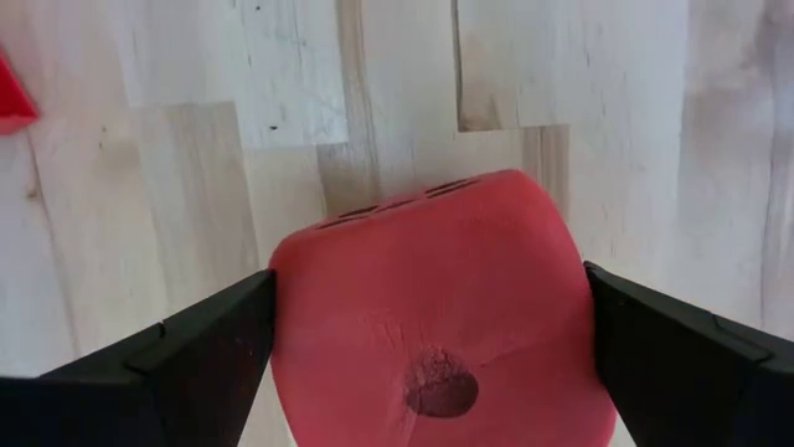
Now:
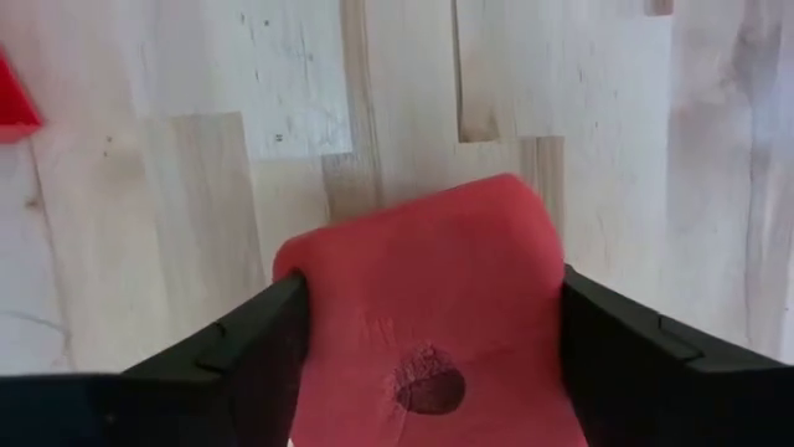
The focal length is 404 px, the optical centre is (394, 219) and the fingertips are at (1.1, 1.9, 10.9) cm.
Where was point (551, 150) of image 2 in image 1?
[556, 139]
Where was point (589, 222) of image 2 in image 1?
[594, 211]
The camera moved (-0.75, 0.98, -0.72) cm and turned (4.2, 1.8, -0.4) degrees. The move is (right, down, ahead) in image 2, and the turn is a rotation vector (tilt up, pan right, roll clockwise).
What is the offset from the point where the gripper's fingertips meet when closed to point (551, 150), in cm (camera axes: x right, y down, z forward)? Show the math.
Same point in image 1: (556, 139)
Lens distortion: small
Without the rotation = (556, 139) rotated by (-4.2, -1.8, 0.4) degrees = (540, 171)
Shift in y = 171 - 150 = 21 px
Pixels from centre = 171 - 219 = -48 px
Depth = (focal length · move down - pixels from centre · move ahead) / shift = (404 · 0.98 - (-48) · (-0.72)) / 21 = (395.92 - 34.56) / 21 = 361.36 / 21 = 17.2 cm
Right of the camera = (x - centre x) · depth / focal length = (551 - 394) · 17.2 / 404 = 6.7 cm
Down from the camera = (y - centre y) · depth / focal length = (150 - 219) · 17.2 / 404 = -2.9 cm
From the fingertips = (right, down, depth) - fingertips = (6.7, -2.9, 17.2) - (1.1, 1.9, 10.9) = (5.6, -4.8, 6.3) cm
Between the fingers? no
